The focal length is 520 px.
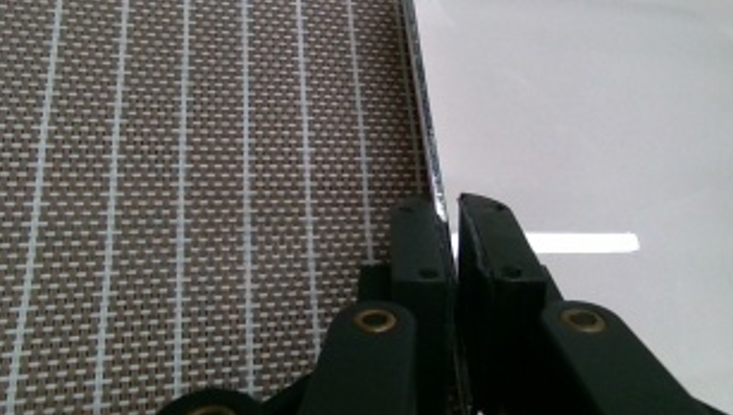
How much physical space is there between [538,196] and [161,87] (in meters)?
0.09

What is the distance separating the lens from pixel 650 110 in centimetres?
13.8

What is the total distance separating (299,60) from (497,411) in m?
0.09

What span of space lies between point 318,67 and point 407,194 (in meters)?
0.04

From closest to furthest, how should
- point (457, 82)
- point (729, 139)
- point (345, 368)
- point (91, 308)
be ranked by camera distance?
point (345, 368), point (91, 308), point (457, 82), point (729, 139)

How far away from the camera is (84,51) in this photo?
0.11 m

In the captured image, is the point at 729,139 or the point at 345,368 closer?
the point at 345,368

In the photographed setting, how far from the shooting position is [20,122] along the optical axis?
10.5 centimetres

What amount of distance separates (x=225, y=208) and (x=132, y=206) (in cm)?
1.7

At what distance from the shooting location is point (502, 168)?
0.11m

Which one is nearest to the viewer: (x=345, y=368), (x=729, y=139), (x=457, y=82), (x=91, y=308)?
(x=345, y=368)

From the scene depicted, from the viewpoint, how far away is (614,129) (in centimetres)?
13.0

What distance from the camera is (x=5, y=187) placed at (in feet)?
0.33

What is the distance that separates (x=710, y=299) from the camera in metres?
0.12

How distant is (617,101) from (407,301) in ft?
0.32

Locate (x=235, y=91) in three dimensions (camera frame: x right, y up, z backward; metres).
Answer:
(-0.029, 0.026, -0.117)

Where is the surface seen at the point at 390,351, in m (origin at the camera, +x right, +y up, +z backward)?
(0.003, -0.018, -0.064)

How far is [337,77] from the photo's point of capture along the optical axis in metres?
0.12

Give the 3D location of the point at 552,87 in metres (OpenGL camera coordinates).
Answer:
(0.047, 0.031, -0.129)

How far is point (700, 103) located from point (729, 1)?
1.92 inches

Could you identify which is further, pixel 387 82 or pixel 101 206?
pixel 387 82

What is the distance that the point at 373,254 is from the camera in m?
0.11

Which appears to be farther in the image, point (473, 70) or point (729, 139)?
point (729, 139)
